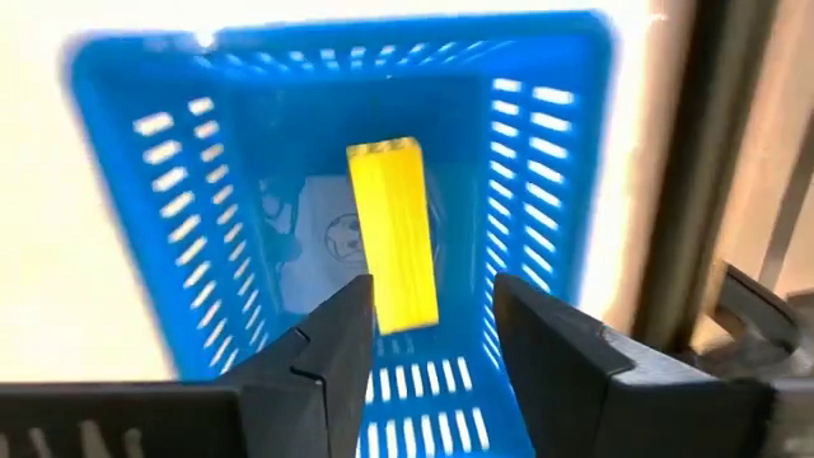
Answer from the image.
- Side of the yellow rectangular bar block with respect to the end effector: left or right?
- Left
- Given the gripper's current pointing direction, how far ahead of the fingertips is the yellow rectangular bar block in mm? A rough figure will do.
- 38 millimeters
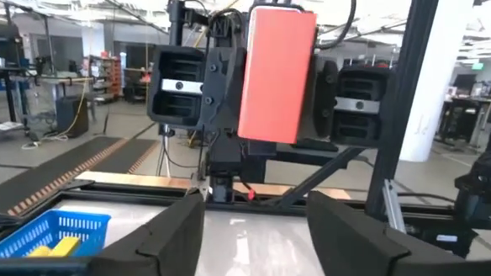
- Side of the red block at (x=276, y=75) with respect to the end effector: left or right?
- Right
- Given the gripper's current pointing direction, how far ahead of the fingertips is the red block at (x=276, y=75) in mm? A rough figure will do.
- 49 millimeters
